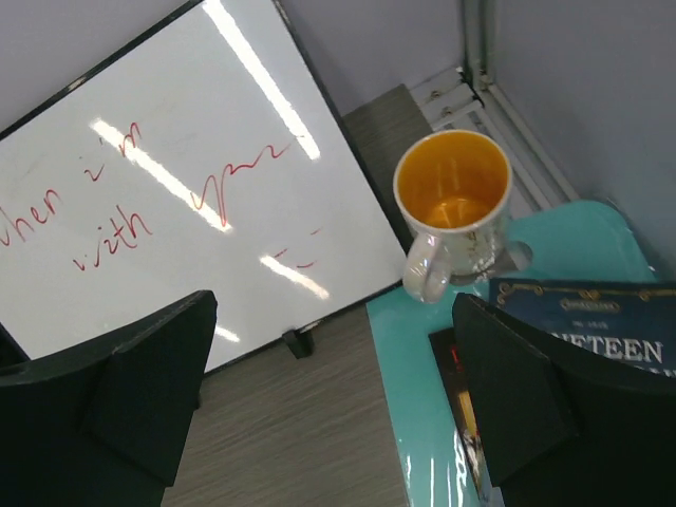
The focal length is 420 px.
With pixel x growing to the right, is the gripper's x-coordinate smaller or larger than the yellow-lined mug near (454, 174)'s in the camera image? smaller
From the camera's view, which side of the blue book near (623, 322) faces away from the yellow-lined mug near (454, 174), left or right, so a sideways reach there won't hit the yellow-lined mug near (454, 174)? right
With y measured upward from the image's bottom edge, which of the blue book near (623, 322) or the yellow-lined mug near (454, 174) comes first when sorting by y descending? the yellow-lined mug
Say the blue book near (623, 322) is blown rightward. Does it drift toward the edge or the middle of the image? the edge
